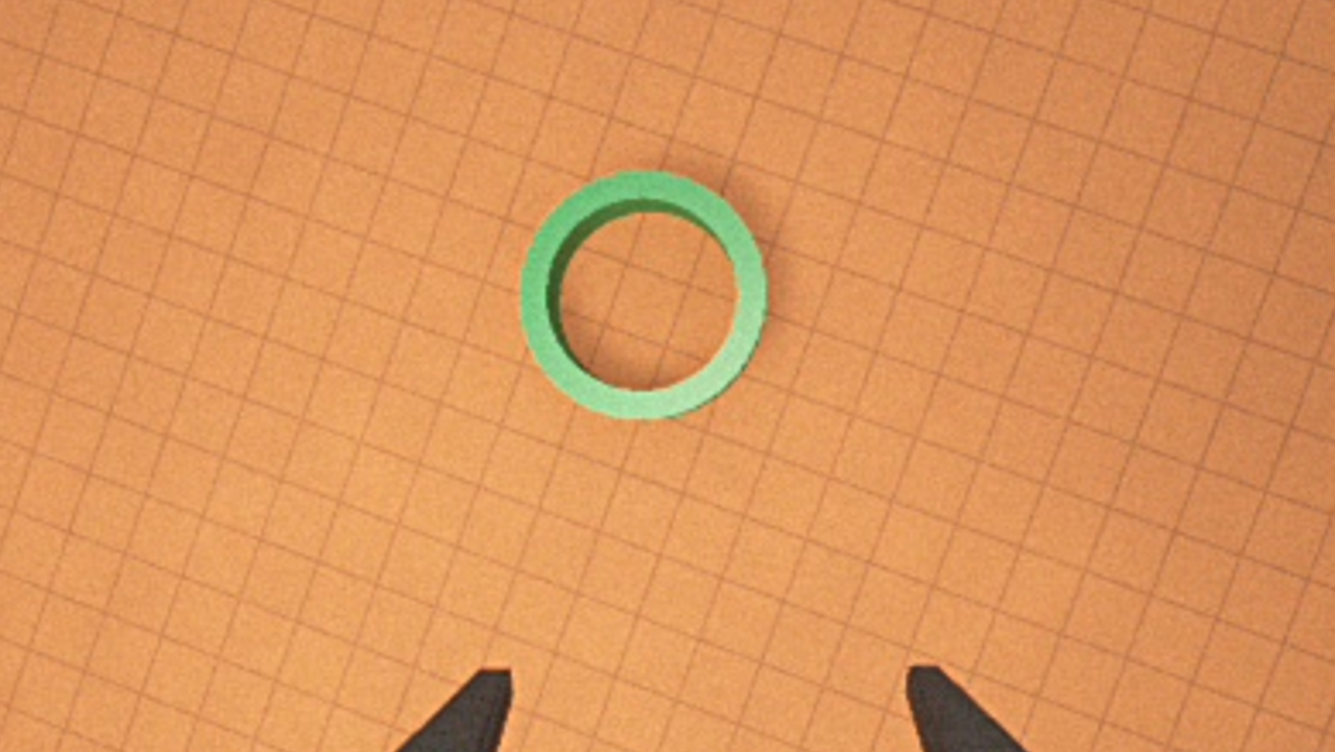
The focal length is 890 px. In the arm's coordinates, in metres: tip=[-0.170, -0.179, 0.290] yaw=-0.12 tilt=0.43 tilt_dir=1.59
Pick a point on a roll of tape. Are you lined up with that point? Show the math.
Roll of tape: pixel (578, 231)
Spot straight below the gripper: (743, 527)
Offset right in the image ≈ -0.065 m
Offset up in the image ≈ 0.121 m
Image right, in the arm's axes = (cos(yaw), sin(yaw)) = (cos(-0.12), sin(-0.12)) = (0.993, -0.120)
Image up, in the arm's axes = (-sin(yaw), cos(yaw)) = (0.120, 0.993)
Move = offset right × image right + offset up × image up = -0.065 × (0.993, -0.120) + 0.121 × (0.120, 0.993) = (-0.050, 0.128) m
New position = tip + move = (-0.170, -0.179) + (-0.050, 0.128) = (-0.220, -0.051) m
Distance to move = √((-0.050)² + 0.128²) = 0.137 m
Lined up (within 0.02 m)? 0.137 ≥ 0.02, so no
